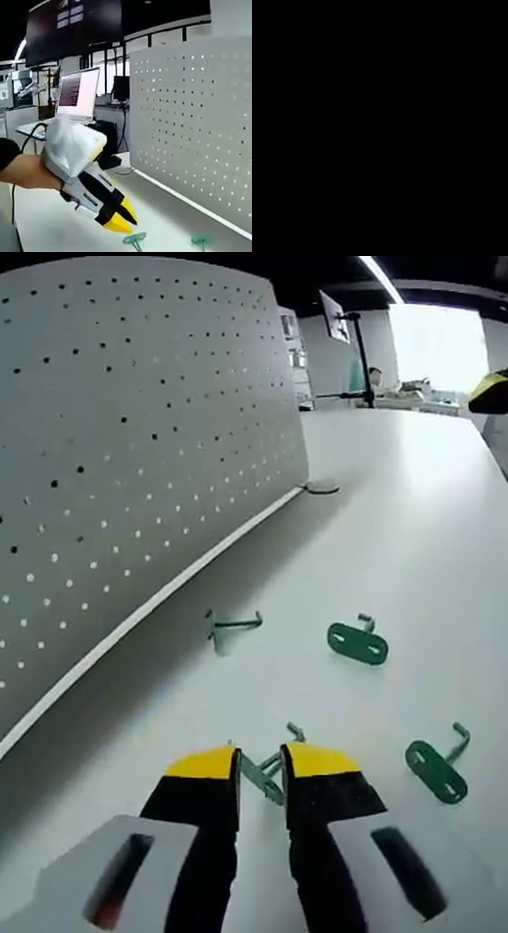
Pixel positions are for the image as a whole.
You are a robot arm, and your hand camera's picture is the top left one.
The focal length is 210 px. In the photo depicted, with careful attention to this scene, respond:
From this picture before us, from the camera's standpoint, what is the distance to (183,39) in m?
3.969

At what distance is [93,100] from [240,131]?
0.649m

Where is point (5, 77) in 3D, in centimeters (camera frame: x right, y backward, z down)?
(-338.5, -513.5, -155.9)

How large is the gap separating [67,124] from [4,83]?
578.5cm

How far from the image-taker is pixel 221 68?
35.5 cm

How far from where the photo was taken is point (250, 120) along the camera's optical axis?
314mm

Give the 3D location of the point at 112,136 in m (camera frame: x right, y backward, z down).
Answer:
(-0.181, -2.758, 0.142)

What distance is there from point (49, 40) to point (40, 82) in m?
3.885

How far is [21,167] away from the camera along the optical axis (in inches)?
11.10

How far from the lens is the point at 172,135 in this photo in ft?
1.605

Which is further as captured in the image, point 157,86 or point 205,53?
point 157,86

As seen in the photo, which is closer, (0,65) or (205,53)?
(205,53)

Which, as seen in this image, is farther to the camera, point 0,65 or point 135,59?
point 0,65

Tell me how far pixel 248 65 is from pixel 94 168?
31.7 centimetres

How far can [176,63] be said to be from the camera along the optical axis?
17.87 inches

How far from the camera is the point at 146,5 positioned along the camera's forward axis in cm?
345.1

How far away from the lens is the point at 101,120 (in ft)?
9.767
